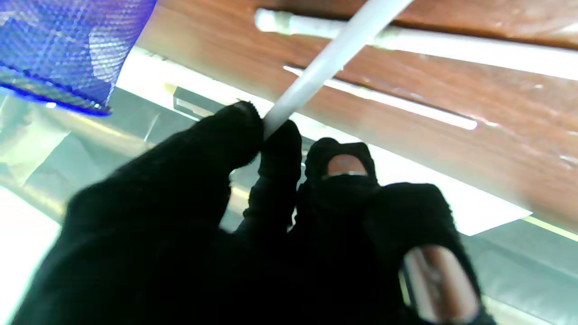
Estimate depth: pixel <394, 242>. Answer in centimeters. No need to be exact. 6cm.
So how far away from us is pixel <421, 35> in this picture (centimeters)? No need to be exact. 10cm from the camera.
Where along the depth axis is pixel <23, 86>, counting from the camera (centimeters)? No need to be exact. Estimated at 13cm.
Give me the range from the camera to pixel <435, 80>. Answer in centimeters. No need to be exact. Around 13cm.
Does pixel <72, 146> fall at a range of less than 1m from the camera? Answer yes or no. Yes.
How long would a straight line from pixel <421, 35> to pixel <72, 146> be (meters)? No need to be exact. That's roughly 0.70m.
